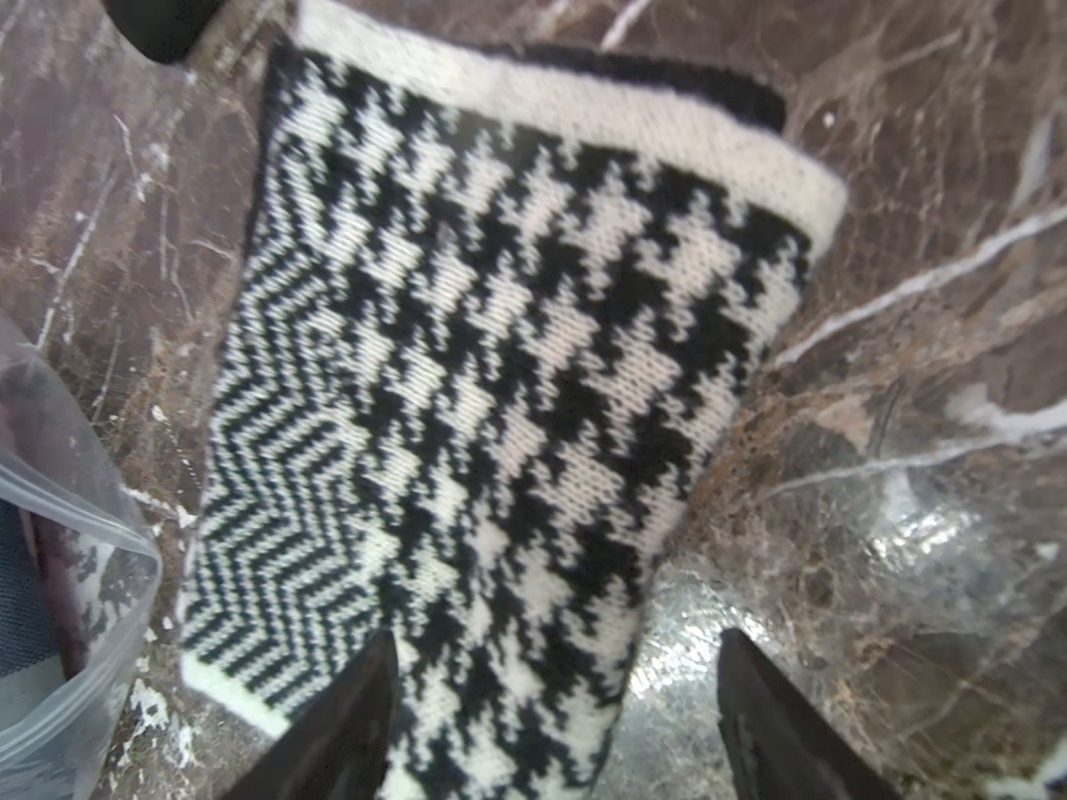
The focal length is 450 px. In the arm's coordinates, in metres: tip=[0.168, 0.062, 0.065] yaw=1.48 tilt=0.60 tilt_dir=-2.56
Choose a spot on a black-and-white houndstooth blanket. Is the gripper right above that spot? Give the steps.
Black-and-white houndstooth blanket: at (474, 346)
Going straight down, the gripper lands at: (579, 627)
Error right in the picture ≈ -0.033 m
Error up in the picture ≈ 0.064 m
Picture right, in the arm's axes = (cos(yaw), sin(yaw)) = (cos(1.48), sin(1.48)) = (0.091, 0.996)
Picture up, in the arm's axes = (-sin(yaw), cos(yaw)) = (-0.996, 0.091)
Move = error right × picture right + error up × picture up = -0.033 × (0.091, 0.996) + 0.064 × (-0.996, 0.091) = (-0.067, -0.027) m
Target = tip + move = (0.168, 0.062) + (-0.067, -0.027) = (0.101, 0.035) m
Length of the move = √((-0.067)² + (-0.027)²) = 0.072 m
Lined up (within 0.02 m)? 0.072 ≥ 0.02, so no
